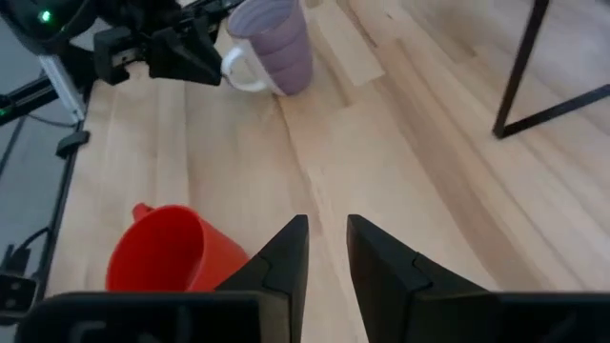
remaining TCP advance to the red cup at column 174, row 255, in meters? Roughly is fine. 0.14 meters
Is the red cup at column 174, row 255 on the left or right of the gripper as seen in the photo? left
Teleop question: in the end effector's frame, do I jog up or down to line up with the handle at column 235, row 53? up
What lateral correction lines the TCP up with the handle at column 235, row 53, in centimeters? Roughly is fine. 9 centimeters to the left
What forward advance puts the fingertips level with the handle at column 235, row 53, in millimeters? 276 millimeters
